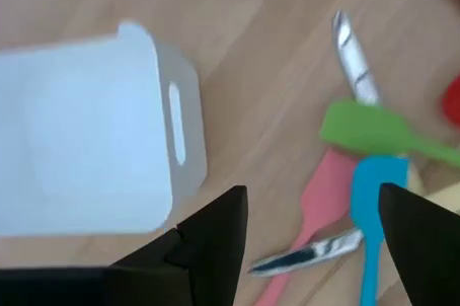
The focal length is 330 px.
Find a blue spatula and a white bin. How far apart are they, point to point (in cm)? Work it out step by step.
Blue spatula: pixel (369, 216), depth ~ 24.0 cm
White bin: pixel (65, 145), depth ~ 24.8 cm
Difference in the image plane ~ 23.4 cm
Depth difference = 24.8 - 24.0 = 0.8 cm
Distance = sqrt(difference in the image plane**2 + depth difference**2) = sqrt(23.4**2 + 0.8**2) = 23.4 cm
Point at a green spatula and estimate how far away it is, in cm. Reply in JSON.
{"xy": [430, 150], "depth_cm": 24.1}
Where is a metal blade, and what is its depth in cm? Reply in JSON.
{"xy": [303, 251], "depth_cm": 27.3}
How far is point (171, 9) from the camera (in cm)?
28.3
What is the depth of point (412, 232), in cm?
8.3
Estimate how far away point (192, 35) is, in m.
0.282
